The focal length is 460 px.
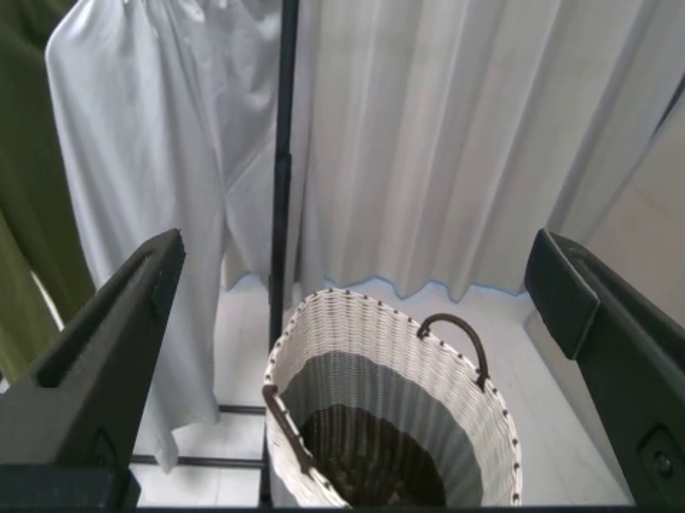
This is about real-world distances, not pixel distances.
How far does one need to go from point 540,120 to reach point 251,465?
123.1 cm

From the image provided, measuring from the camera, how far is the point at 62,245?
0.700 m

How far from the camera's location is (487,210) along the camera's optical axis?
1.504m

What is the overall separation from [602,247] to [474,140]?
468 millimetres

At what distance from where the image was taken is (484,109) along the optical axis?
1321mm

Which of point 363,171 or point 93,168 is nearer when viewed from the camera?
point 93,168

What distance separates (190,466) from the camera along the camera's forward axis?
102.2cm

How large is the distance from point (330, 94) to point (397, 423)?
83.9cm

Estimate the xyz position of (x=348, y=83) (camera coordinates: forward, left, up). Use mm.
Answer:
(1217, -16, 458)

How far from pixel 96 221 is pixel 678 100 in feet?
4.658

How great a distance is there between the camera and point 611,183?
1.415 metres

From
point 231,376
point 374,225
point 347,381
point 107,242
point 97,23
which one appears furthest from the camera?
point 374,225

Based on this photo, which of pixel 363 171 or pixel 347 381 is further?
pixel 363 171

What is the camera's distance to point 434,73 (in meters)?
1.228

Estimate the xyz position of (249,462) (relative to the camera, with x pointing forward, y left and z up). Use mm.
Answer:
(1052, 216, -476)

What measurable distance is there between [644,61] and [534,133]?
0.334 m

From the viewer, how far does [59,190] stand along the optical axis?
656 mm

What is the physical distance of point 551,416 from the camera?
1308mm

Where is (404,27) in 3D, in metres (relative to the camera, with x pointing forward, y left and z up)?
(1.147, -0.153, 0.569)

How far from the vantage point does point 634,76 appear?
1.338 metres

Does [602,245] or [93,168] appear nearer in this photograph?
[93,168]

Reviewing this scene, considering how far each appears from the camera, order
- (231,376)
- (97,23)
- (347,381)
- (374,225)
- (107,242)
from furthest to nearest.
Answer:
(374,225) → (231,376) → (347,381) → (107,242) → (97,23)

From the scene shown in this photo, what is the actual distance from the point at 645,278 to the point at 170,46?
1.173 m
